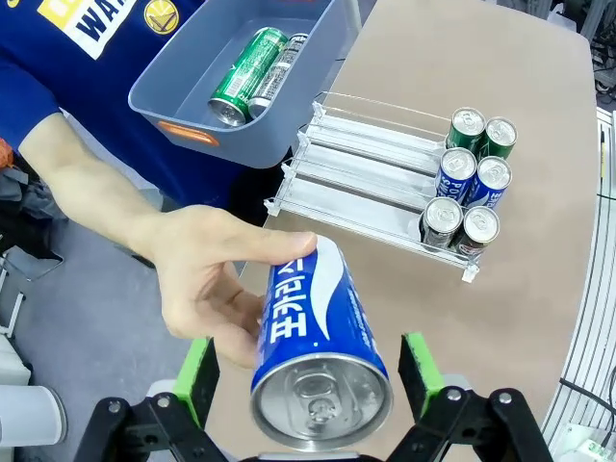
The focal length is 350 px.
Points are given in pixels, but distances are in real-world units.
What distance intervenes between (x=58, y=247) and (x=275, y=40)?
7.517 ft

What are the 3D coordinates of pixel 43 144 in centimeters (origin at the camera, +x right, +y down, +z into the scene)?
(-34.0, -11.4, 34.0)

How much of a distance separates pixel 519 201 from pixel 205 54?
573 millimetres

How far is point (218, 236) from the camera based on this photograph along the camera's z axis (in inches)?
8.28

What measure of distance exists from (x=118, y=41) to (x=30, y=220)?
1896 mm

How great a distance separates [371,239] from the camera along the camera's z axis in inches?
23.09

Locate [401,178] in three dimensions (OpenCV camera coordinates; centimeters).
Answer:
(16.4, -9.9, 59.9)

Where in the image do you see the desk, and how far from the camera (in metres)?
(462, 58), 0.657 metres

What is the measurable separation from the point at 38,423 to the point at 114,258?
3.651ft

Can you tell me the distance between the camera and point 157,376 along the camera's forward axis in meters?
1.501

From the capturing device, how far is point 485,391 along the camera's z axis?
0.466 meters

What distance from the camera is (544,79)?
598mm

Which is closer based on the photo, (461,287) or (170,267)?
(170,267)

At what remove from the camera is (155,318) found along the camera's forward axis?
1604 millimetres

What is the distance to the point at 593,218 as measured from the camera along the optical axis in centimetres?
49.6

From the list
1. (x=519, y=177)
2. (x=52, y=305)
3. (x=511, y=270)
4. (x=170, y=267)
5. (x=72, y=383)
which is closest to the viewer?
(x=170, y=267)

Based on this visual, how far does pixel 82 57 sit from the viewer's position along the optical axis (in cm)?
36.1
